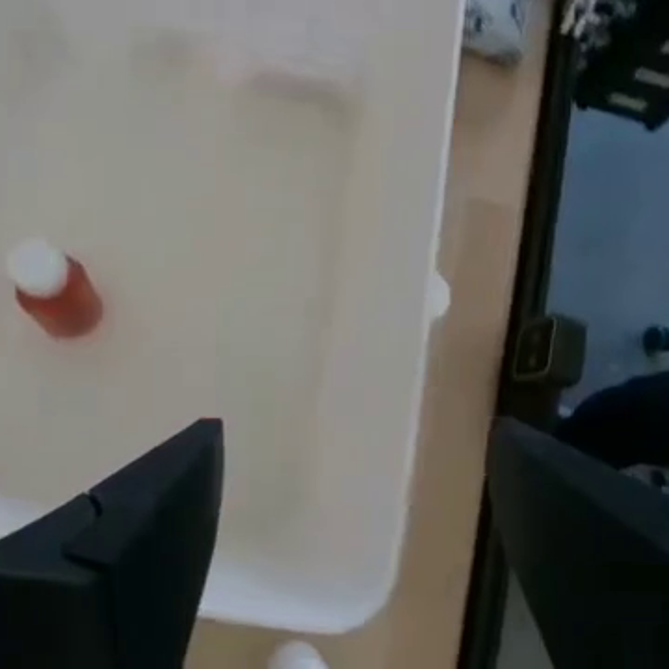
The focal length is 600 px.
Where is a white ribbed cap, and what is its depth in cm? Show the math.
Pixel: (38, 262)
Endpoints: (8, 267), (67, 267)
Size in pixels = 67 - 8 = 59 px
True size ≈ 3.2 cm
Distance = focal length × true size / size in pixels = 600 × 3.2 / 59 = 32.5 cm
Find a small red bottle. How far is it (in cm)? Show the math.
Pixel: (58, 298)
Endpoints: (29, 313), (79, 263)
Size in pixels = √((79 - 29)² + (313 - 263)²) = 71 px
True size ≈ 4.2 cm
Distance = focal length × true size / size in pixels = 600 × 4.2 / 71 = 35.5 cm
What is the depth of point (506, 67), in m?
0.528
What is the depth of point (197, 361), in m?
0.433
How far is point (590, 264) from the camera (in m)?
1.493
